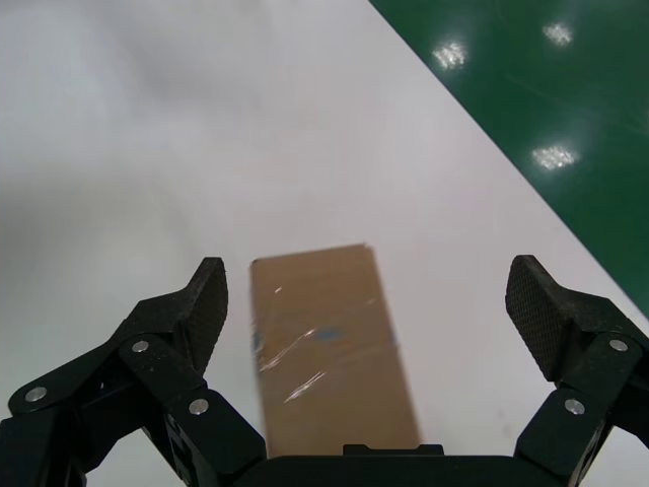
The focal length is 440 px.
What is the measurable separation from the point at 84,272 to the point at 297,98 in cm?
31.4

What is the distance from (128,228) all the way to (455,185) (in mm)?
348

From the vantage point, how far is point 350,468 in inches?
2.65

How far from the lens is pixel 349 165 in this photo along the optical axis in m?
0.494

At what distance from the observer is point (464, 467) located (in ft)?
0.218

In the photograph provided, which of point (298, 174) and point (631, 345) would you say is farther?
point (298, 174)

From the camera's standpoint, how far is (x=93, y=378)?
94 millimetres

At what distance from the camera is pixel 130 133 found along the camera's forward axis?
54.1cm

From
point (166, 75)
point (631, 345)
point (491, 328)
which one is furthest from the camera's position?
point (166, 75)

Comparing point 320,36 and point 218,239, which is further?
point 320,36

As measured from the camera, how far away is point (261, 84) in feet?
1.893

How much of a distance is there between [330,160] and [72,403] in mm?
435

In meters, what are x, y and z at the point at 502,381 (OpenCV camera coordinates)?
(0.149, 0.116, 0.362)

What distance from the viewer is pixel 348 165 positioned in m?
0.494

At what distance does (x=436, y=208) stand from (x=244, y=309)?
0.717 feet

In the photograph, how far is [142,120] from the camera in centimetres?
55.2

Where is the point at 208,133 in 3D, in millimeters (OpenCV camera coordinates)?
(-138, -131, 533)

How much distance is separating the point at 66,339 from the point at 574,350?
1.391 feet

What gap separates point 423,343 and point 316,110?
31.3 cm

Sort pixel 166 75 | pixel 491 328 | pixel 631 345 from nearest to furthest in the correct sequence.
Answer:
pixel 631 345 < pixel 491 328 < pixel 166 75

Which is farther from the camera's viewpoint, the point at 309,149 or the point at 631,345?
the point at 309,149

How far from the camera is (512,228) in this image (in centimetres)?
43.8

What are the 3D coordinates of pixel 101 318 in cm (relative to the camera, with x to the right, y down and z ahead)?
(-20.6, 6.9, 41.5)
